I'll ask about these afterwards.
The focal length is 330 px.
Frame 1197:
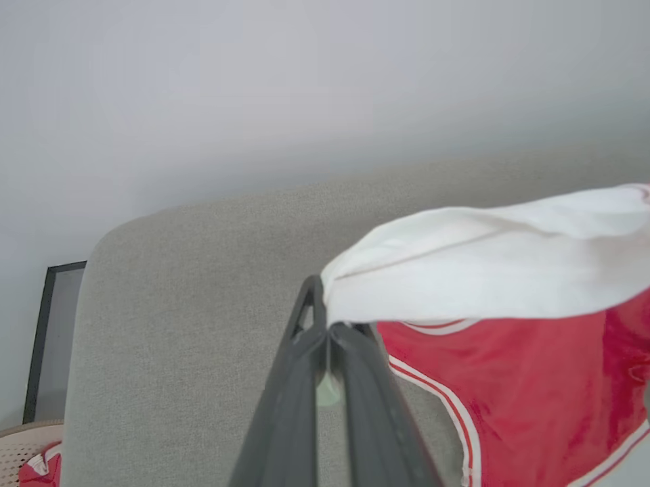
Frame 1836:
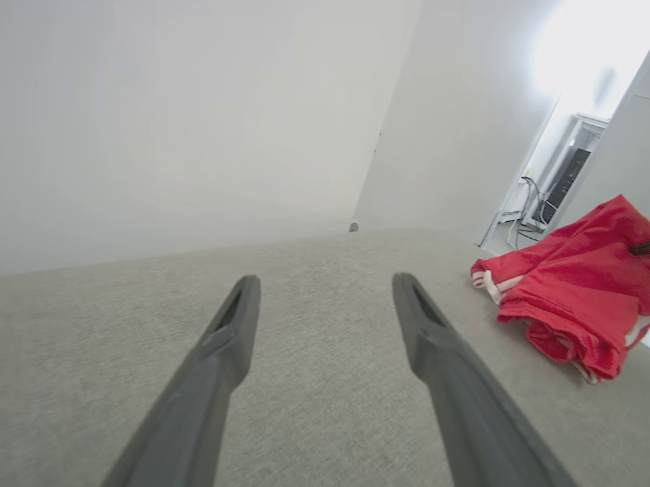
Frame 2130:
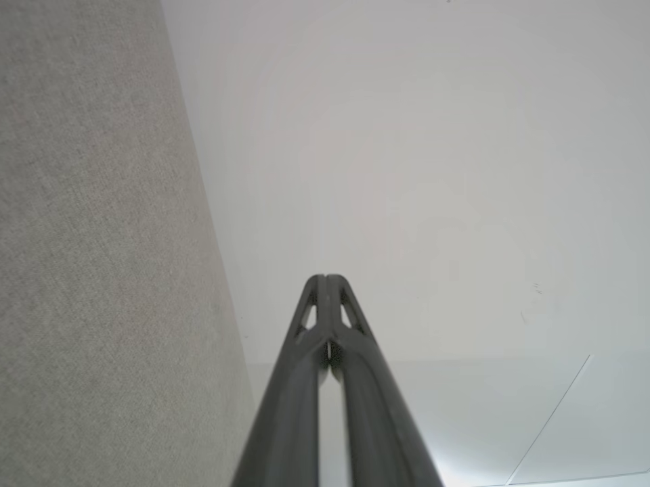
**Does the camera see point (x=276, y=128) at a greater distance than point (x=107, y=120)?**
Yes.

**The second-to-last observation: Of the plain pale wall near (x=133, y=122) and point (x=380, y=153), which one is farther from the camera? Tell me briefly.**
My answer is point (x=380, y=153).

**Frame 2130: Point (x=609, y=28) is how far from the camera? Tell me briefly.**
I'd say 37.4 cm.

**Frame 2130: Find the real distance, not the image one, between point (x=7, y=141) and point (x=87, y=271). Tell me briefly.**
Looks like 7.6 cm.

